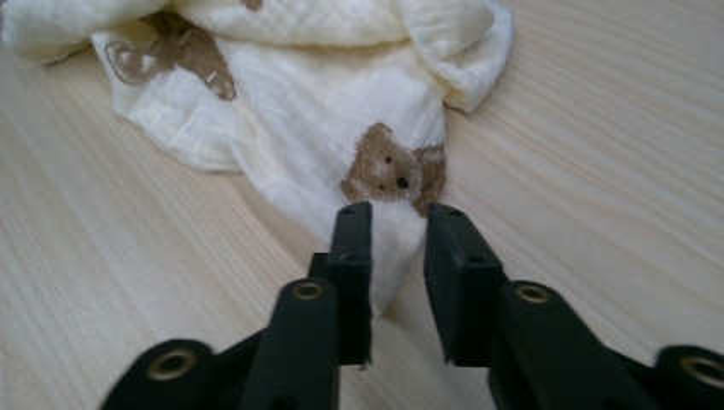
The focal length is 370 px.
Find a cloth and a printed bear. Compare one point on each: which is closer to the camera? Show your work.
Cloth: at (291, 91), depth ≈ 16.4 cm
Printed bear: at (395, 173), depth ≈ 13.2 cm
Comparison: 13.2 < 16.4
Closer to the camera: printed bear
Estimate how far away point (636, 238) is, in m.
0.14
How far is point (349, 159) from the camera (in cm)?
14.2
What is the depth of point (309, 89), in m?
0.17
